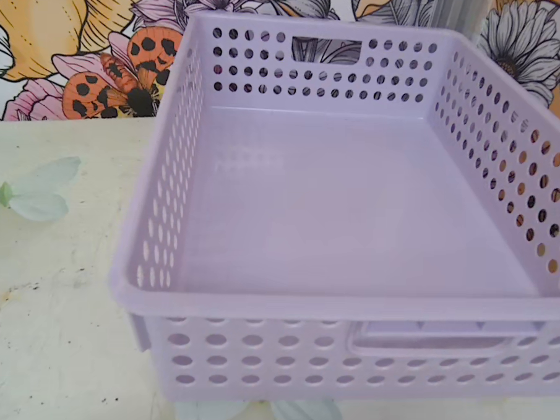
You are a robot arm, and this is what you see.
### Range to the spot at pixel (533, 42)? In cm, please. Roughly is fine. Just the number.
36

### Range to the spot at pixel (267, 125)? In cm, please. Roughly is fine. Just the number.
40

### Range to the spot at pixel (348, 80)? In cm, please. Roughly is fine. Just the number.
41

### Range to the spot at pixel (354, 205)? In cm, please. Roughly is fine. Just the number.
32

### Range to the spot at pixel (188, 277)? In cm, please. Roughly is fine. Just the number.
26

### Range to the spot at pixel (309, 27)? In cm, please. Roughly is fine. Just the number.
38

